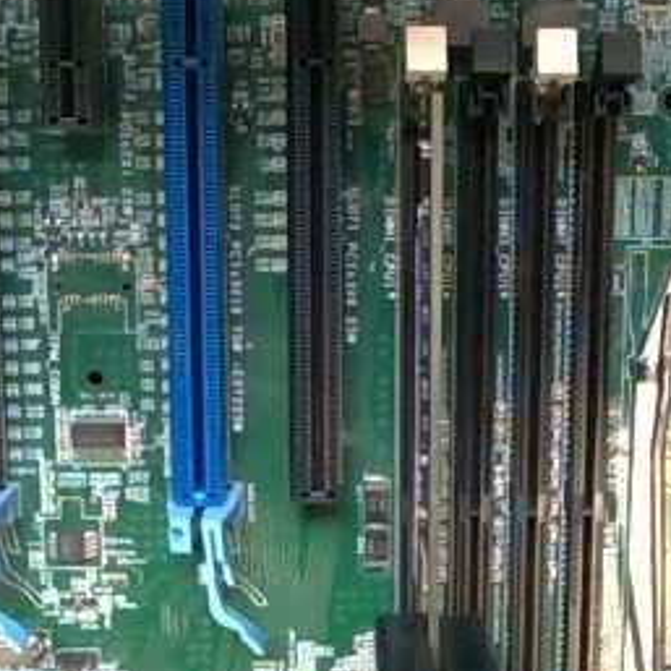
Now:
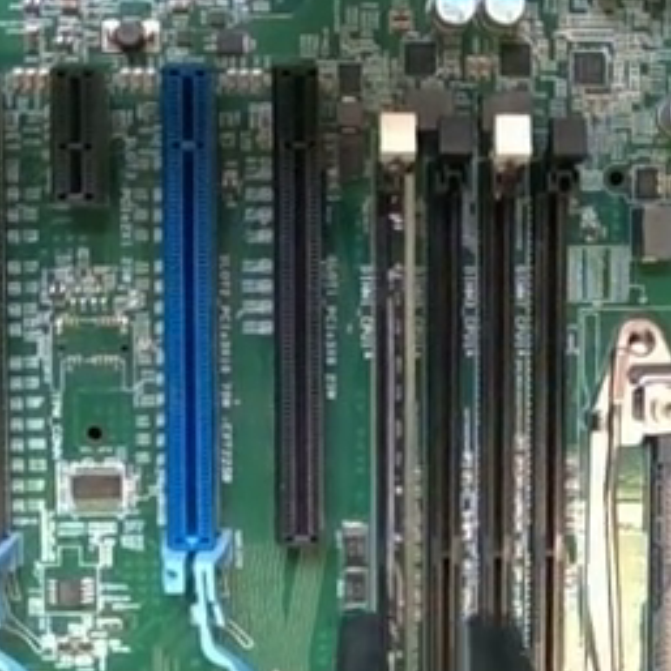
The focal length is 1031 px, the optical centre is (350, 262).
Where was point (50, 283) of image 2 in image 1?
[45, 215]
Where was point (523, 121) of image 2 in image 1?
[568, 36]
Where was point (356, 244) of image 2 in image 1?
[379, 173]
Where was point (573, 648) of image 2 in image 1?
[611, 612]
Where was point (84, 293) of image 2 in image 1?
[82, 227]
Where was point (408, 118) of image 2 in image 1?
[438, 33]
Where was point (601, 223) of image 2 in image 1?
[654, 151]
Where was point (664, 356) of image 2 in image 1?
out of view
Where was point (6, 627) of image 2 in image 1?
[5, 582]
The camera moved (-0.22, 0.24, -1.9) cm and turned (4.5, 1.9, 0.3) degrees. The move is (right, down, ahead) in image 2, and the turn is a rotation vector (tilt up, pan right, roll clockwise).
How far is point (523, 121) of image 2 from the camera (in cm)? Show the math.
In image 1: (568, 36)
Lens distortion: small
Corrected for the turn = (568, 36) rotated by (-4.5, -1.9, -0.3) degrees = (529, 120)
Parallax in x = 529 − 523 = 6 px, too small to triangulate
Depth ≈ 18.3 cm
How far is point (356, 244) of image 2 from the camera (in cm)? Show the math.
In image 1: (379, 173)
Lens distortion: small
Corrected for the turn = (379, 173) rotated by (-4.5, -1.9, -0.3) degrees = (344, 254)
Parallax in x = 344 − 356 = -12 px
Pixels from centre = 344 − 350 = -6 px
Depth = (focal length × move right − pixels from centre × move ahead) ÷ parallax = (1031 × (-0.22) − (-6) × (-1.9)) ÷ (-12) = (-226.82 − 11.4) ÷ (-12) = -238.22 ÷ (-12) = 19.9 cm
